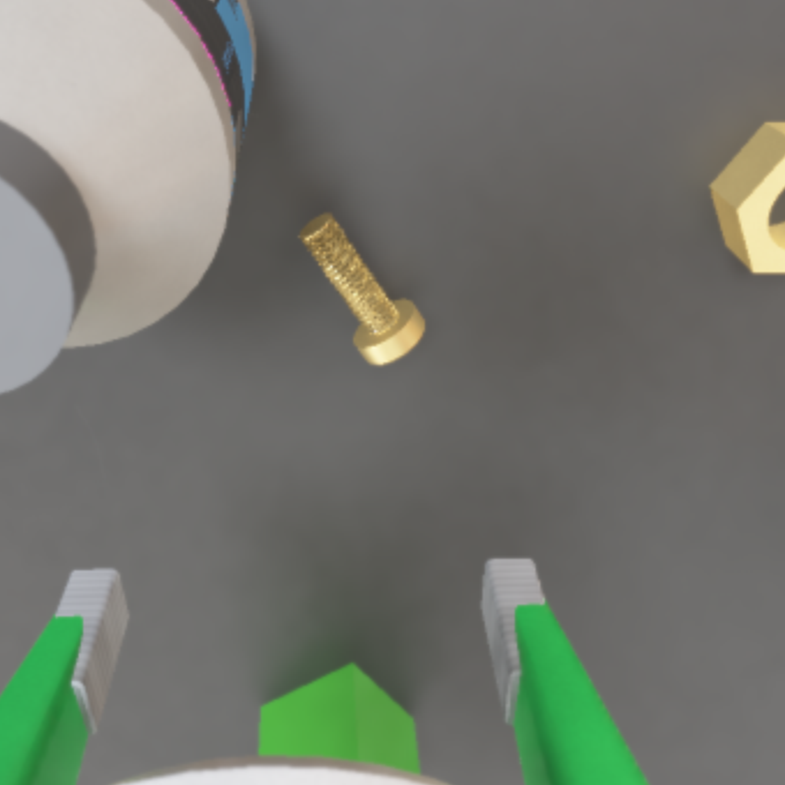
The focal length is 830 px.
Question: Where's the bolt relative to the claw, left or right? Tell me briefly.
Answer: right

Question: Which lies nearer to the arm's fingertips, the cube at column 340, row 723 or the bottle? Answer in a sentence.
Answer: It's the bottle.

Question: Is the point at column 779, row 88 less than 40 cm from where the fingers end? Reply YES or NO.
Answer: YES

